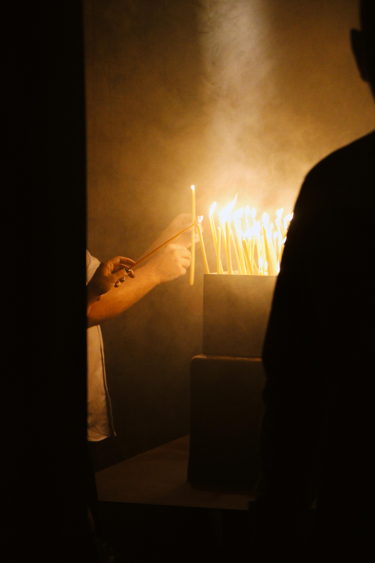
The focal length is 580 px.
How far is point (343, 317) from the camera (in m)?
0.680
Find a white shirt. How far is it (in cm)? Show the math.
Position in the image: (96, 375)
Edges: (87, 250), (99, 439)
Size in the image = sqrt((99 - 87)^2 + (439 - 250)^2) = 189 px
Physical size ≈ 50.2 cm
Depth = focal length * physical size / size in the image = 580 * 50.2 / 189 = 154.1 cm
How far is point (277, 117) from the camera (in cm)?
182.6
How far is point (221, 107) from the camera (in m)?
1.800
